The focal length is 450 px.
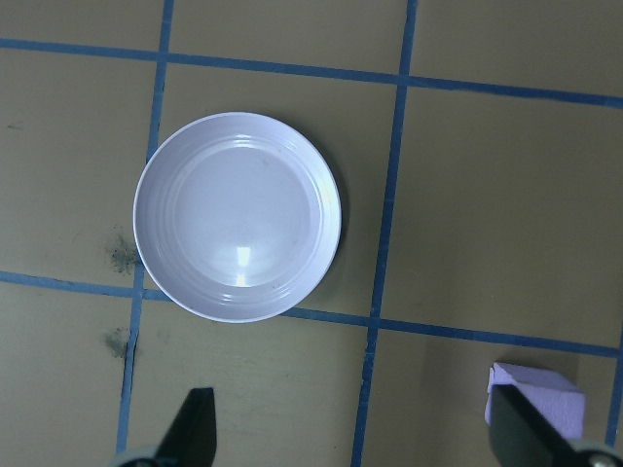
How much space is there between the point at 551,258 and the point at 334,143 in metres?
0.238

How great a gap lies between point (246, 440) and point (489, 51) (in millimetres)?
455

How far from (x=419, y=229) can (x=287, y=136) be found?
0.156m

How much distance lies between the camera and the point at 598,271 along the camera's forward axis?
0.432 meters

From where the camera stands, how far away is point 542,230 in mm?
434

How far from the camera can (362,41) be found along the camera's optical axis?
1.449ft

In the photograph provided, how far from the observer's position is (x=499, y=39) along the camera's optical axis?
1.423 feet

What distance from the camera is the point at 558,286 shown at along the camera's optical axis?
434 mm

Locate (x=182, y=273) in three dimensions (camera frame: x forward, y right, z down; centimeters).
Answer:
(44.8, -13.4, 4.3)

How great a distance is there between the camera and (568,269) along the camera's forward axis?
43.3 cm

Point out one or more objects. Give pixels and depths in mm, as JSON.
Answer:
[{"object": "lavender plate", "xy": [238, 215], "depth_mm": 449}]

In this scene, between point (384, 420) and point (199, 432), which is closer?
point (199, 432)

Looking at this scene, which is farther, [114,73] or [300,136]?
[114,73]

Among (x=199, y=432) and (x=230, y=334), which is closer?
(x=199, y=432)

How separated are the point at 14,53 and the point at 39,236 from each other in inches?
7.60

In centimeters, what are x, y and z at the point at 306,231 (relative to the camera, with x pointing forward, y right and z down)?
(44.5, -1.1, 0.0)

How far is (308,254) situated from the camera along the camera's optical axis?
0.442m

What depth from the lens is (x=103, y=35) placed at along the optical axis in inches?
18.01
